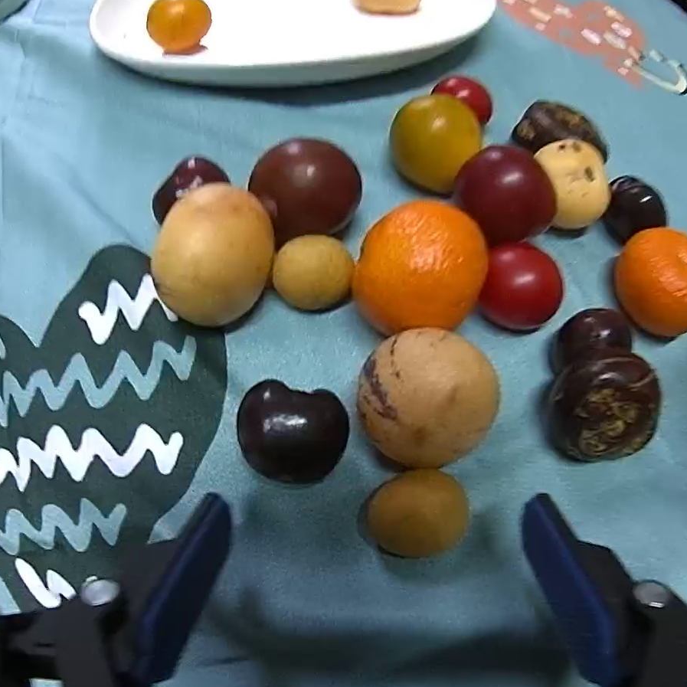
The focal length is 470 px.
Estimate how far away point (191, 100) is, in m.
0.191
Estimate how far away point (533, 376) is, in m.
0.162
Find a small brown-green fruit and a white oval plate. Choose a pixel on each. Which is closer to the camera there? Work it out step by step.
Small brown-green fruit: pixel (416, 513), depth: about 12.4 cm
White oval plate: pixel (292, 4), depth: about 23.2 cm
Depths: 12.4 < 23.2
Closer: small brown-green fruit
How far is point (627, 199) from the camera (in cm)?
17.2
